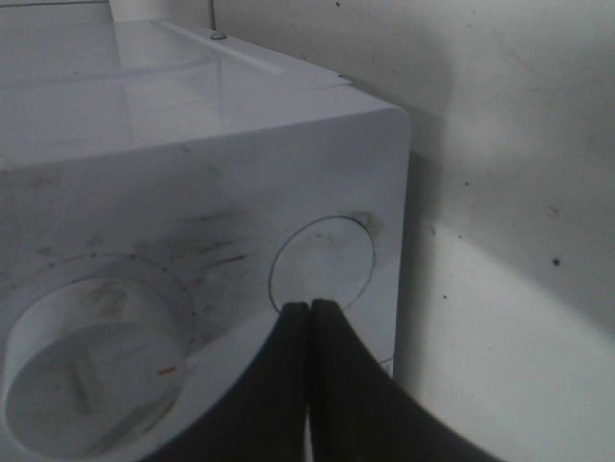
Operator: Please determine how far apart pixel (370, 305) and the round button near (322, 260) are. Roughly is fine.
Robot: 3 centimetres
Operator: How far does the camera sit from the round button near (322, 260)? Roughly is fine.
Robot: 14 centimetres
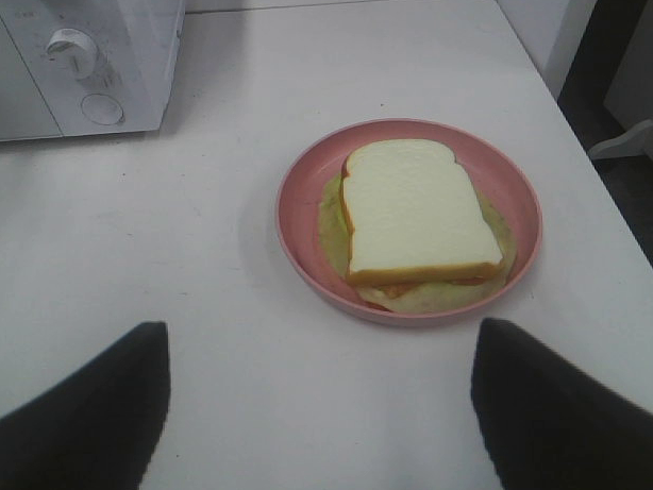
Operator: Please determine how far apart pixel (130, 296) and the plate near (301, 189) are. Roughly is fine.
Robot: 16 centimetres
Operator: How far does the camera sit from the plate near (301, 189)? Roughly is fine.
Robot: 46 centimetres
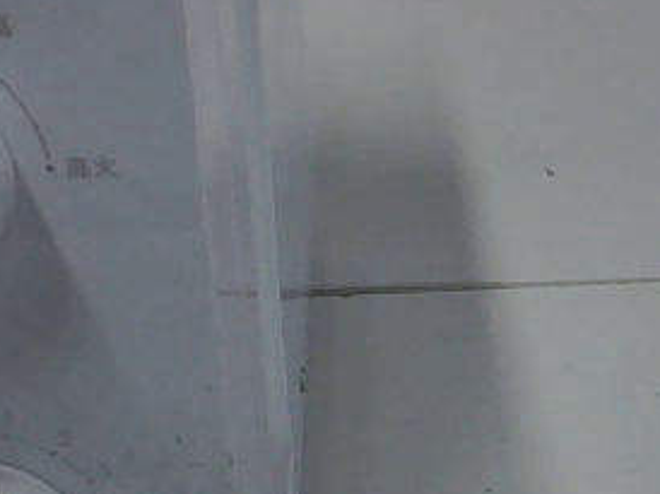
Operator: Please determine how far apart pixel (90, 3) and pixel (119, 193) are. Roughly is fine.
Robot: 3 centimetres
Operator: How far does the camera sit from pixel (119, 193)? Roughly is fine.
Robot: 19 centimetres
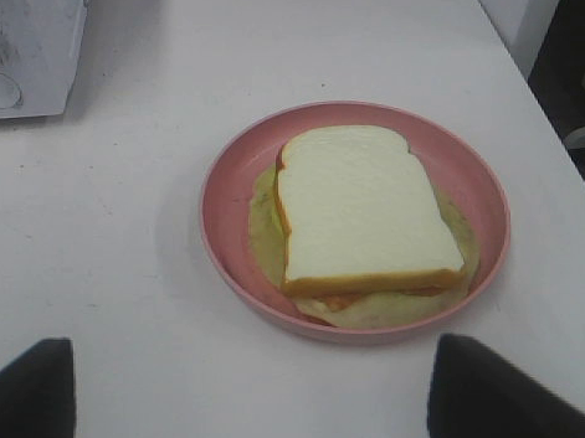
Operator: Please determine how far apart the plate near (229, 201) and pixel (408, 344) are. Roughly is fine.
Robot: 16 centimetres
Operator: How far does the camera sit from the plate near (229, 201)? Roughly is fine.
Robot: 45 centimetres
